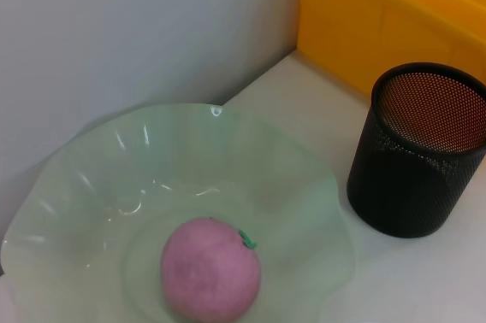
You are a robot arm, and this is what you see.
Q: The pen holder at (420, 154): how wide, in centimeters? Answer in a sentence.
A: The width across the pen holder at (420, 154) works out to 7.8 centimeters.
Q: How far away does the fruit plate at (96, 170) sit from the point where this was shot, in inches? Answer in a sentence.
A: From the viewpoint of this photo, the fruit plate at (96, 170) is 14.8 inches away.
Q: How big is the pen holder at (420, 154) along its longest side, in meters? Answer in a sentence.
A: At full length, the pen holder at (420, 154) measures close to 0.126 meters.
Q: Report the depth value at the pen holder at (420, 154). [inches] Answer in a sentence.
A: The pen holder at (420, 154) sits 12.5 inches from the camera.
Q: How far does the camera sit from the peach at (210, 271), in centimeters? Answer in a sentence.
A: Relative to the camera, the peach at (210, 271) sits at a depth of 30.7 centimeters.
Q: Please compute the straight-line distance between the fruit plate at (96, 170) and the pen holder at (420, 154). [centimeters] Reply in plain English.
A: Straight-line distance, the fruit plate at (96, 170) to the pen holder at (420, 154): 22.0 centimeters.
